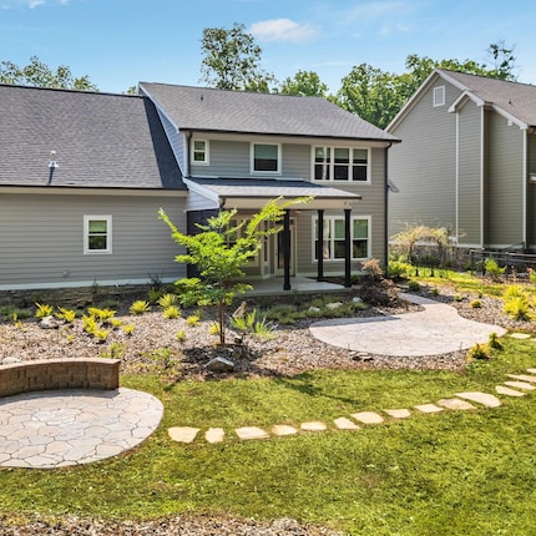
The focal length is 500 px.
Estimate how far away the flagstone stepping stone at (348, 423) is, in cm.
585.5
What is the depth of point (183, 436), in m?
5.582
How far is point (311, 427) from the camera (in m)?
5.797
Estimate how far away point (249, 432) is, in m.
5.621
